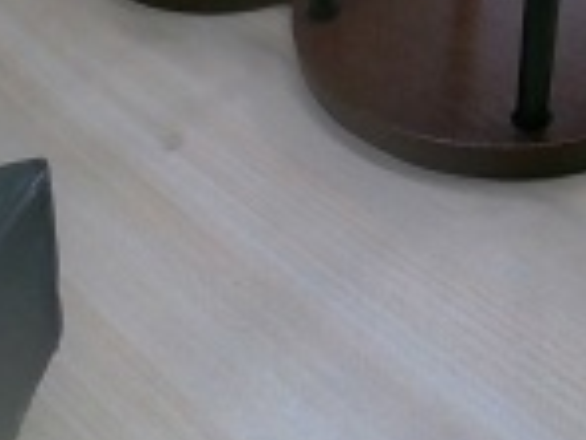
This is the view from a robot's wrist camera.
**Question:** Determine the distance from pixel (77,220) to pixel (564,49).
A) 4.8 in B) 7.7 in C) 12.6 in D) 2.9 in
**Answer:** A)

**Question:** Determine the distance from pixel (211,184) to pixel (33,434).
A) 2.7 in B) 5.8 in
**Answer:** A)

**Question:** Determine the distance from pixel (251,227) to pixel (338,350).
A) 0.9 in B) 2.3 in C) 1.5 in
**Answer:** C)

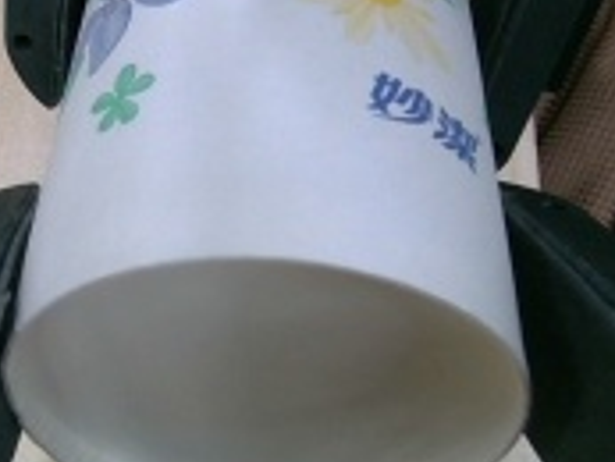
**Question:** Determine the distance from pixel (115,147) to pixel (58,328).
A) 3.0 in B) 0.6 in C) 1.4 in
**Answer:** B)

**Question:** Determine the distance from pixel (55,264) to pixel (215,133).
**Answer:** 0.7 in

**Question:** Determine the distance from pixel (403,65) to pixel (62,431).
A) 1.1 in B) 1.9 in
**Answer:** B)

